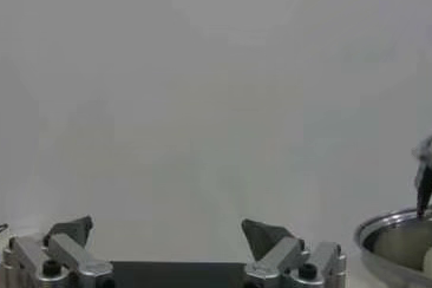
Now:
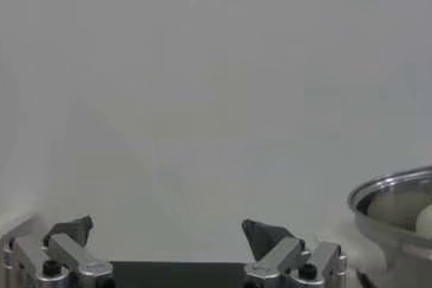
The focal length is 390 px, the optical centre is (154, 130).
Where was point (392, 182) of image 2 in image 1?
[398, 219]
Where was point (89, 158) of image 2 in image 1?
[99, 182]
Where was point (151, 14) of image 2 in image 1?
[165, 45]
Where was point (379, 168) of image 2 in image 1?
[386, 203]
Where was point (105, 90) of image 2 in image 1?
[118, 116]
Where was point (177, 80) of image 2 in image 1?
[188, 109]
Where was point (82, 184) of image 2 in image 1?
[90, 207]
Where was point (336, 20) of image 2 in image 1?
[345, 57]
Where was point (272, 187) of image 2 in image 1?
[279, 218]
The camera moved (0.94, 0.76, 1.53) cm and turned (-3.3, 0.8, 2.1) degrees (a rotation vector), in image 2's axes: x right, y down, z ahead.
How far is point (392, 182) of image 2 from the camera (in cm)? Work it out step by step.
In image 1: (398, 219)
Lens distortion: small
Corrected for the turn = (398, 219) rotated by (3.3, -0.8, -2.1) degrees = (391, 186)
Disparity in y = 186 - 182 = 4 px, too small to triangulate
Depth by eye ≈ 44.0 cm
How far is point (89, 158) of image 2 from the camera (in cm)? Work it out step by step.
In image 1: (99, 182)
Lens distortion: small
Corrected for the turn = (99, 182) rotated by (3.3, -0.8, -2.1) degrees = (95, 161)
Disparity in x = 95 - 89 = 6 px, too small to triangulate
Depth by eye ≈ 70.4 cm
